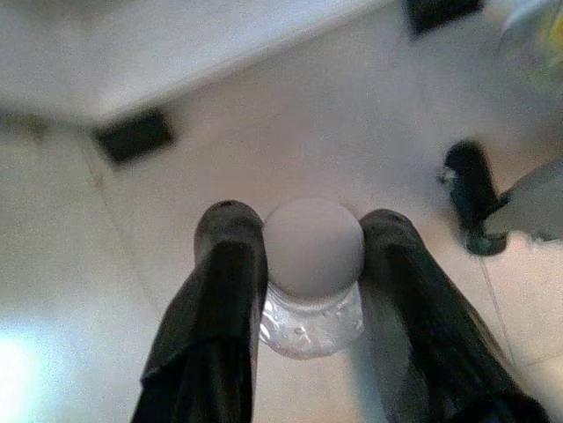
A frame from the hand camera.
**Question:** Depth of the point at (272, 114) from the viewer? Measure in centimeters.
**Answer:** 61.0

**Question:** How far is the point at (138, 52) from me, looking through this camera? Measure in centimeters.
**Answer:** 52.7

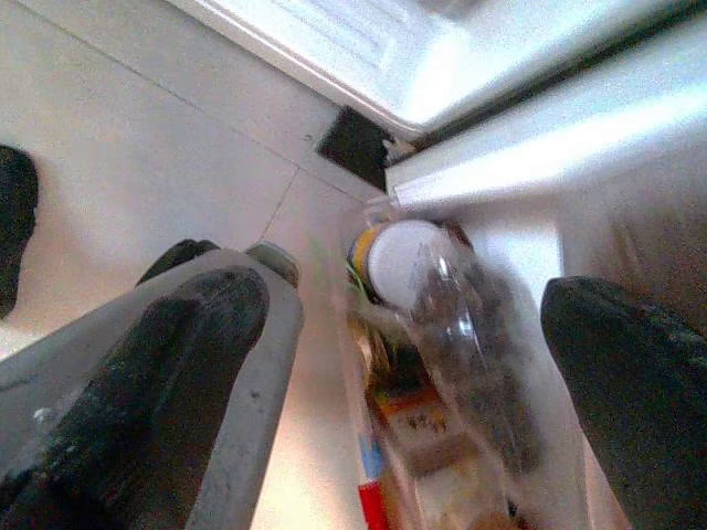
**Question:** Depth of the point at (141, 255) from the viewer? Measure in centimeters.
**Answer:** 53.1

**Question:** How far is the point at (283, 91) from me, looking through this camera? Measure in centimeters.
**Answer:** 52.8

